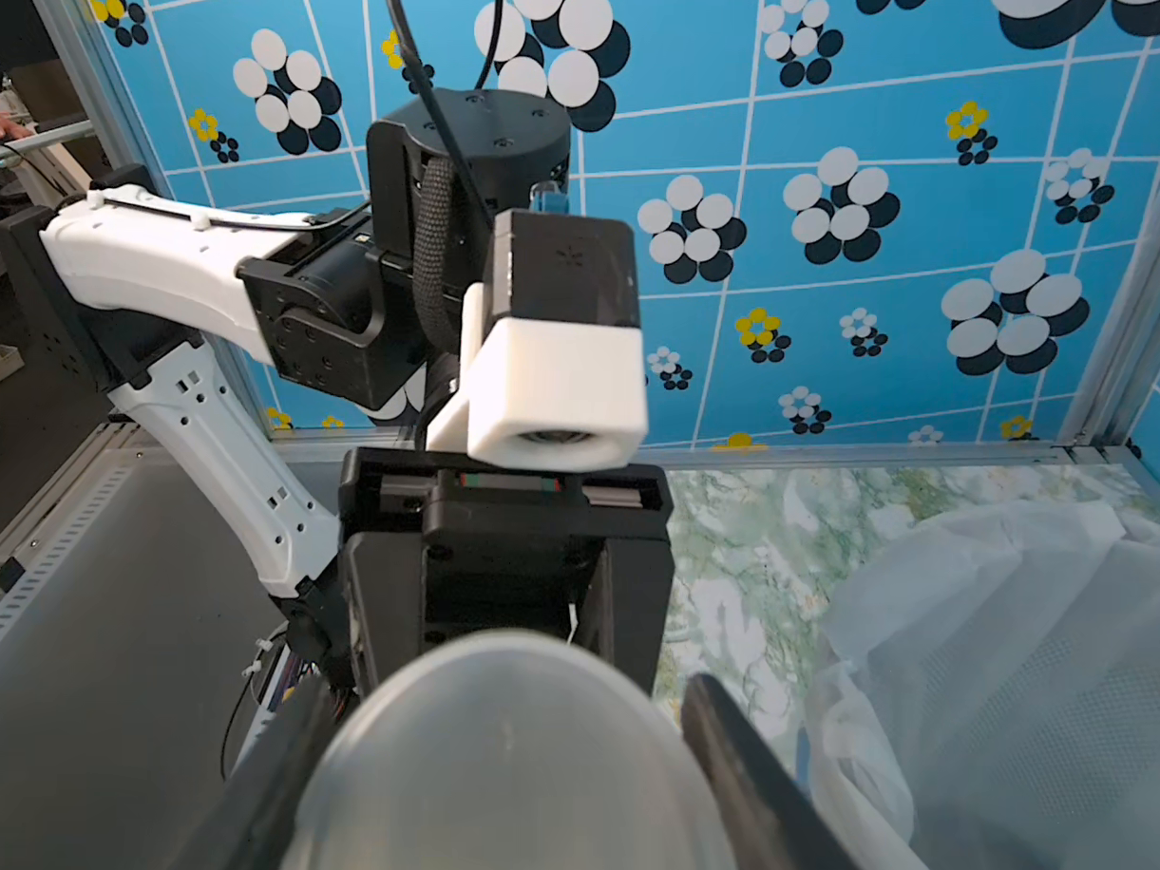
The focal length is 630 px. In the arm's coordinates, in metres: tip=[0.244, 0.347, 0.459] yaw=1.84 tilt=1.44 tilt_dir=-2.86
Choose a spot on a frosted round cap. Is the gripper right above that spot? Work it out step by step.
Frosted round cap: at (498, 760)
Where the gripper would land: below the image
Error right in the image ≈ 0.002 m
Error up in the image ≈ -0.014 m, ignoring height (the point only appears above the landing spot because of the viewpoint)
Image right, in the arm's axes = (cos(yaw), sin(yaw)) = (cos(1.84), sin(1.84)) = (-0.266, 0.964)
Image up, in the arm's axes = (-sin(yaw), cos(yaw)) = (-0.964, -0.266)
Move = error right * image right + error up * image up = 0.002 * (-0.266, 0.964) + (-0.014) * (-0.964, -0.266) = (0.013, 0.006) m
Target = tip + move = (0.244, 0.347) + (0.013, 0.006) = (0.257, 0.353) m
Distance to move = sqrt(0.013^2 + 0.006^2) = 0.014 m
Lined up (within 0.02 m)? 0.014 < 0.02, so yes
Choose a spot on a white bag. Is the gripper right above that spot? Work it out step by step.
White bag: at (1088, 692)
Where the gripper would land: below the image
Error right in the image ≈ 0.279 m
Error up in the image ≈ 0.131 m
Image right, in the arm's axes = (cos(yaw), sin(yaw)) = (cos(1.84), sin(1.84)) = (-0.266, 0.964)
Image up, in the arm's axes = (-sin(yaw), cos(yaw)) = (-0.964, -0.266)
Move = error right * image right + error up * image up = 0.279 * (-0.266, 0.964) + 0.131 * (-0.964, -0.266) = (-0.200, 0.234) m
Target = tip + move = (0.244, 0.347) + (-0.200, 0.234) = (0.044, 0.581) m
Distance to move = sqrt((-0.200)^2 + 0.234^2) = 0.308 m
Lined up (within 0.02 m)? 0.308 >= 0.02, so no
